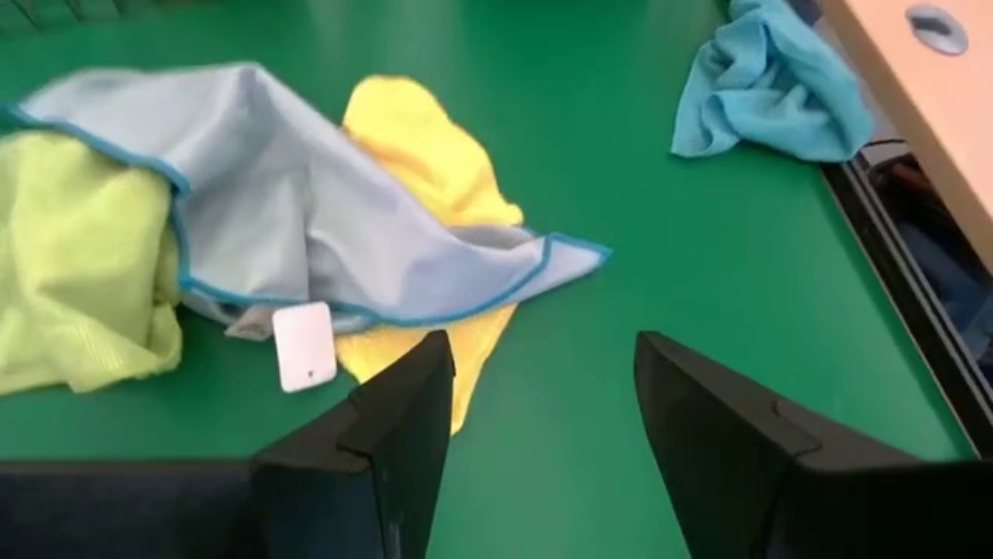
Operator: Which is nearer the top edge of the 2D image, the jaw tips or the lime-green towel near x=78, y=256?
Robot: The lime-green towel near x=78, y=256.
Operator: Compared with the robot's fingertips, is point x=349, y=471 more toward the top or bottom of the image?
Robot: Bottom.
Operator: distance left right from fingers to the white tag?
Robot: 5.0 in left.
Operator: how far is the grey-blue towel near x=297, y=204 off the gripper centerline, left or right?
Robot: 5.4 in left.
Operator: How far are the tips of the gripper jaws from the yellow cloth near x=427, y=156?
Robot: 11.3 in.
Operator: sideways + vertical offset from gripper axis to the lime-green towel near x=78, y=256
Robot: 8.8 in left, 0.9 in down.
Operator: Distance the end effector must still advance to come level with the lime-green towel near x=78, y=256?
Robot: 5.8 in.
